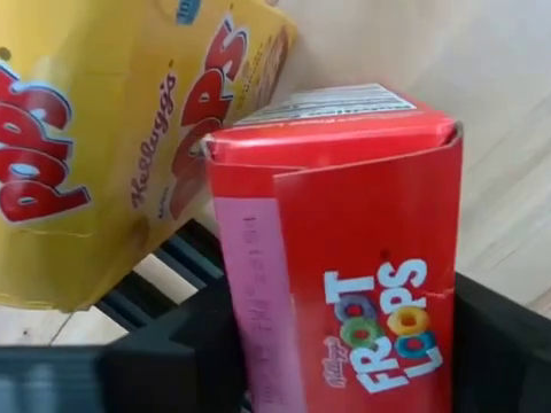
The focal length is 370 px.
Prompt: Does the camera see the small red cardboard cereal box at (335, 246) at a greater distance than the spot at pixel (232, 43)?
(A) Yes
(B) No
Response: B

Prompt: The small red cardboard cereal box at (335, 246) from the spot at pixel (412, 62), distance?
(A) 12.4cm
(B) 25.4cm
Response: A

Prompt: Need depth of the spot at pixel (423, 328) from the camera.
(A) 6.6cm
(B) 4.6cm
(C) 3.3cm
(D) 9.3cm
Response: A

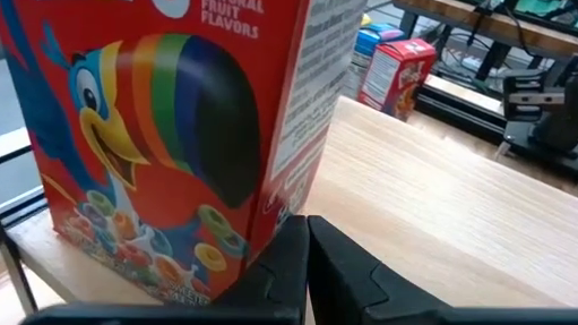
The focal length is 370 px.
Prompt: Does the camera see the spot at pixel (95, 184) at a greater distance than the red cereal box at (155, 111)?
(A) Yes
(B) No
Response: A

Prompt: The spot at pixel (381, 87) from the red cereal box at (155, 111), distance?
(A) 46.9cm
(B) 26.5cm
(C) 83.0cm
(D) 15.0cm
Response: A

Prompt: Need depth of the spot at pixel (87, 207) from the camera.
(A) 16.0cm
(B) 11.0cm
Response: B

